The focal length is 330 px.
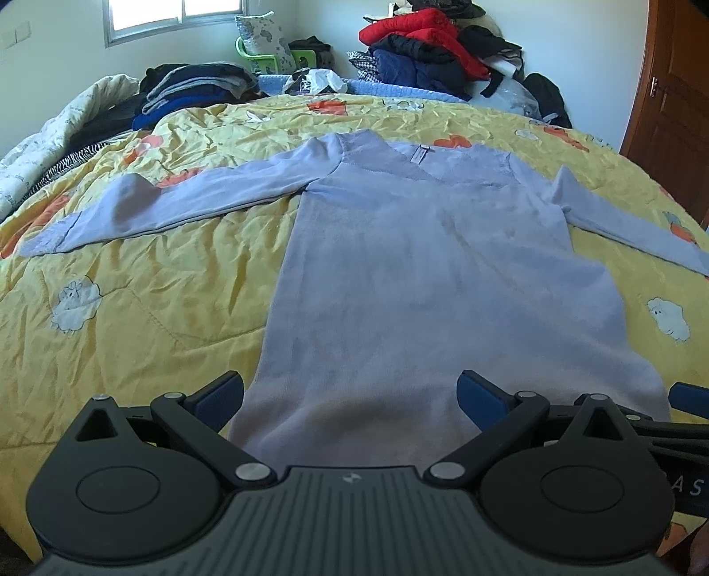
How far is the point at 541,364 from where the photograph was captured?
0.634 feet

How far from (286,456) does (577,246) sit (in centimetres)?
34.6

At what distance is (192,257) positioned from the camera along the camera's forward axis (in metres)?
0.266

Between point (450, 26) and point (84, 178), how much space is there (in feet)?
5.502

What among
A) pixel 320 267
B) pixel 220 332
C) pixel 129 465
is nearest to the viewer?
pixel 129 465

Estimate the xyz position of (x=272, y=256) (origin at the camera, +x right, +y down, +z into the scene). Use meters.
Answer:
(-0.064, -0.032, 0.268)

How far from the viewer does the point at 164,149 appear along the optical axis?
1.484 ft

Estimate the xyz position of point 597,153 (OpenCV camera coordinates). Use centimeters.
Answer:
(60.3, -34.6, 58.9)

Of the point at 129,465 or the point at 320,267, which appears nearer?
the point at 129,465

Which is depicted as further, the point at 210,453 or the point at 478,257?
the point at 478,257

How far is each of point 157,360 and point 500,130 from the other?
2.355ft

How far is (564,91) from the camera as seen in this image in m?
1.447

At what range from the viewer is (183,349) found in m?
0.201

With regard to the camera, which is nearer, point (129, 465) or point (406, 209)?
point (129, 465)

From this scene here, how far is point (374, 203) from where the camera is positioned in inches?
12.97

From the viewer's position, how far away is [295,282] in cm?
24.4

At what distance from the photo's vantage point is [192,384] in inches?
7.25

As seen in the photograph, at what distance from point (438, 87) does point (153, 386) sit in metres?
1.673

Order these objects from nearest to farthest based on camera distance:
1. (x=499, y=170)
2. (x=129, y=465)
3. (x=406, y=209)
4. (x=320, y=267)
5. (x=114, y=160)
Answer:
1. (x=129, y=465)
2. (x=320, y=267)
3. (x=406, y=209)
4. (x=499, y=170)
5. (x=114, y=160)

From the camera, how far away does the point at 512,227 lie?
0.307 metres

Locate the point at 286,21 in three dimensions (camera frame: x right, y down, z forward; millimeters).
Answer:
(-525, -2224, 1989)

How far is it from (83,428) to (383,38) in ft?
6.370

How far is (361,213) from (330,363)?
0.169 metres
